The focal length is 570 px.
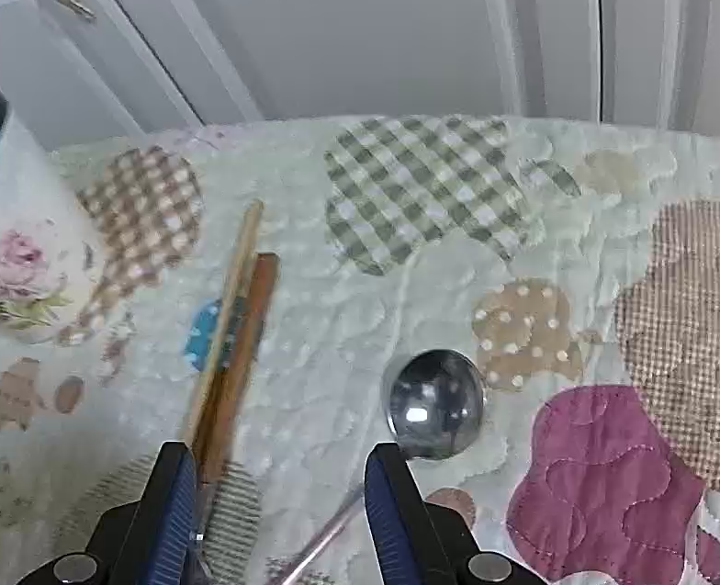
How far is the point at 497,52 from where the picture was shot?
48.7 centimetres

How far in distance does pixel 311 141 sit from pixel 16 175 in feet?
0.53

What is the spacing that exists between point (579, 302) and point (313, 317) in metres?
0.12

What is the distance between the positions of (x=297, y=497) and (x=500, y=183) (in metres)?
0.17

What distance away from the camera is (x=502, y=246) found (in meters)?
0.25

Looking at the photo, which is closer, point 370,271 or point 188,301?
point 370,271

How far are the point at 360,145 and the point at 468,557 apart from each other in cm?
24.9

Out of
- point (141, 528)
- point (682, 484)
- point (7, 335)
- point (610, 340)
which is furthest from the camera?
point (7, 335)

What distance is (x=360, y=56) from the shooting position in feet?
1.70

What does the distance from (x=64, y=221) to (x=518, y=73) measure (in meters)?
0.43

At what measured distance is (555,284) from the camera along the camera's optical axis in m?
0.23

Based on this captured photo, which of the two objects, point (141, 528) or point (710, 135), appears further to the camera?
point (710, 135)

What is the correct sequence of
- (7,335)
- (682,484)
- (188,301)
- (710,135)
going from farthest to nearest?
(710,135) > (7,335) > (188,301) > (682,484)

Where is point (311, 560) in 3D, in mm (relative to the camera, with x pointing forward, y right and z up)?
(199, -16, -102)

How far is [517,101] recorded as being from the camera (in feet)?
1.76

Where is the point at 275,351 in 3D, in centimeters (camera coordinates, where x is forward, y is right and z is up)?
(25.2, -3.8, -2.7)

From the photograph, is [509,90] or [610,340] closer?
[610,340]

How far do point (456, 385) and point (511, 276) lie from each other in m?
0.06

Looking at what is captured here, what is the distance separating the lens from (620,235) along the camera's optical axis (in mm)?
233

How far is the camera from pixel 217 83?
570 mm

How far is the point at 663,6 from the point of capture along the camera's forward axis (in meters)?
0.40

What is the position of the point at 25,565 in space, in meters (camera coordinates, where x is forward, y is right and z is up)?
(0.224, -0.164, -0.138)

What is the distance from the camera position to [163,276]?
0.30m
